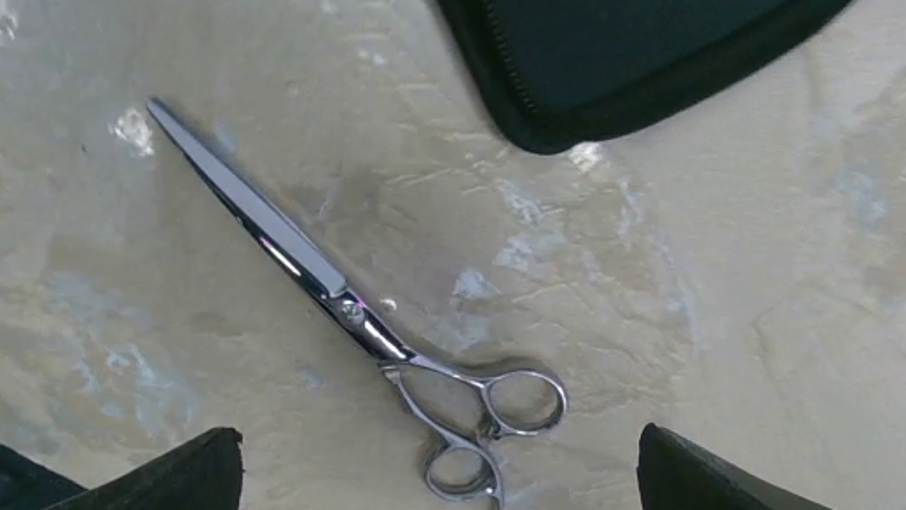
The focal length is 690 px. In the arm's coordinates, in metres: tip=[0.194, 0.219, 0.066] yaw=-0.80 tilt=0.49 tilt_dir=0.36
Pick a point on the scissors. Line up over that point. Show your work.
Scissors: pixel (285, 243)
Going straight down, the gripper lands at: (399, 337)
Offset right in the image ≈ -0.030 m
Offset up in the image ≈ 0.031 m
Image right, in the arm's axes = (cos(yaw), sin(yaw)) = (cos(-0.80), sin(-0.80)) = (0.697, -0.717)
Image up, in the arm's axes = (-sin(yaw), cos(yaw)) = (0.717, 0.697)
Move = offset right * image right + offset up * image up = -0.030 * (0.697, -0.717) + 0.031 * (0.717, 0.697) = (0.001, 0.043) m
Goal = tip + move = (0.194, 0.219) + (0.001, 0.043) = (0.195, 0.262) m
Length of the move = sqrt(0.001^2 + 0.043^2) = 0.043 m
Lined up to begin with (within 0.02 m)? 0.043 >= 0.02, so no
